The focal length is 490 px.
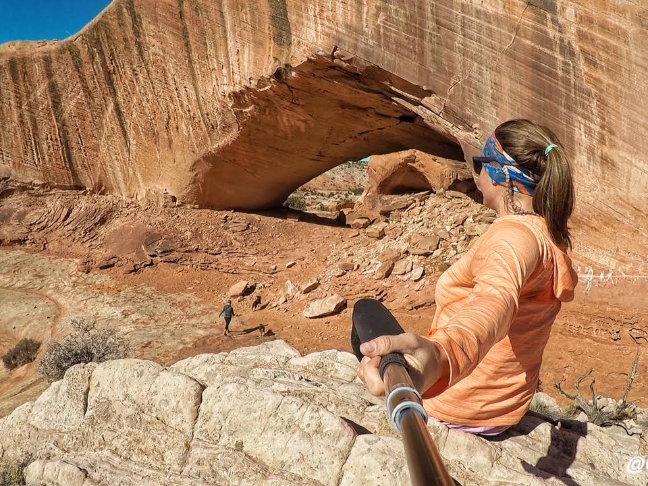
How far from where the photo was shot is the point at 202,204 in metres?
13.1

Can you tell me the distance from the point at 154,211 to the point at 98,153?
2.14m

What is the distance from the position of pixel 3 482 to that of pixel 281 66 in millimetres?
7760

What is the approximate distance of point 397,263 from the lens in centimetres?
980

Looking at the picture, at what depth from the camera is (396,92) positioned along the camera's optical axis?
334 inches

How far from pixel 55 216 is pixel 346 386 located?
1268cm

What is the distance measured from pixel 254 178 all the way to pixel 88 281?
450cm

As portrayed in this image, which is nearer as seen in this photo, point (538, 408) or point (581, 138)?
point (538, 408)

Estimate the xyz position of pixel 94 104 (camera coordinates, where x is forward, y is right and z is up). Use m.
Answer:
(12.59, -5.59, 3.39)

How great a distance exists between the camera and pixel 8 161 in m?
13.5

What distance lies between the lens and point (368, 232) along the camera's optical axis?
11289 millimetres

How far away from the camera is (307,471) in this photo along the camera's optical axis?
82.1 inches

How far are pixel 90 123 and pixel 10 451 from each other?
1147 cm

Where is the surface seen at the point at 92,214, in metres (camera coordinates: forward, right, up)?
(13.29, -5.97, 0.74)

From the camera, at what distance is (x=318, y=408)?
2268 millimetres

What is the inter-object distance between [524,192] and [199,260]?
11148mm

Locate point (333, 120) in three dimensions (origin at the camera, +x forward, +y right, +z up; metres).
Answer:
(10.55, 0.23, 2.63)

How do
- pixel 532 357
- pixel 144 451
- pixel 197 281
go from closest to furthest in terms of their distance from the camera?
pixel 532 357 < pixel 144 451 < pixel 197 281

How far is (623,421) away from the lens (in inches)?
143

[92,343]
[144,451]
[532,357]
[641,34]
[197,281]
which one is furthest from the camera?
[197,281]

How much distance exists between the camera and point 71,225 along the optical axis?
13233 mm

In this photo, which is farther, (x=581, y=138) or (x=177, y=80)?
(x=177, y=80)

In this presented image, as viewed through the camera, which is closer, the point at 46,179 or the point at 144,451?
the point at 144,451
